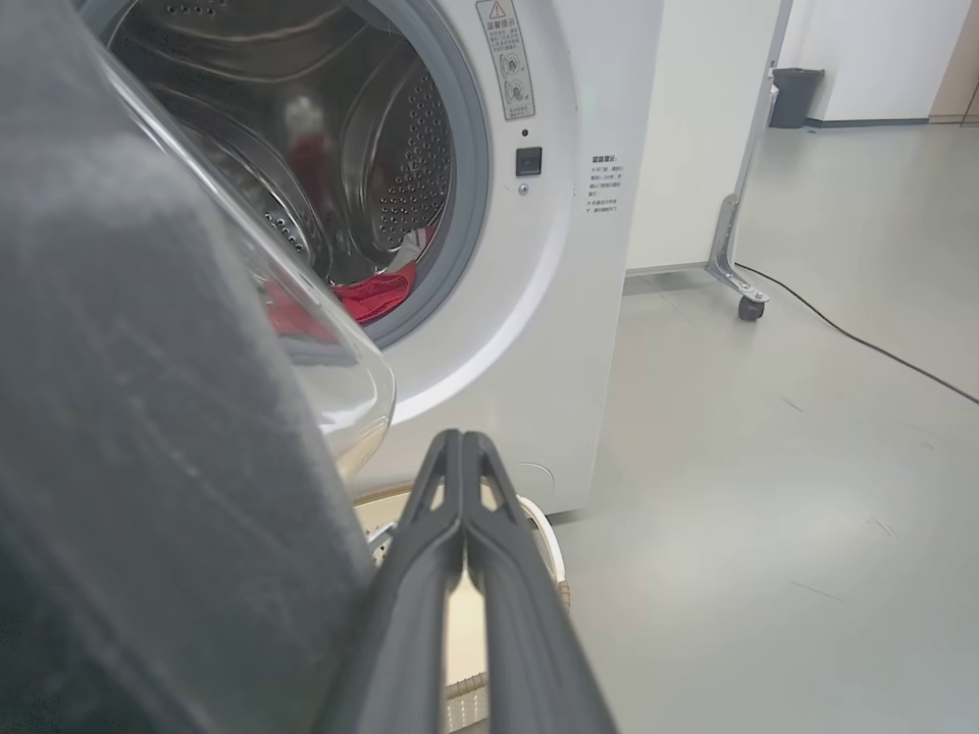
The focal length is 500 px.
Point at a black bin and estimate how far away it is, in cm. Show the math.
Pixel: (794, 96)
Edge pixels: (793, 127), (799, 68)
Span in the image = sqrt((799 - 793)**2 + (127 - 68)**2) = 59 px
Real span ~ 24.2 cm
Distance = focal length * real span / span in the image = 500 * 24.2 / 59 = 205.1 cm
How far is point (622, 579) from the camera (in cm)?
61.2
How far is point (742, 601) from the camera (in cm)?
59.5
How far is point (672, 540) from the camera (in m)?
0.665
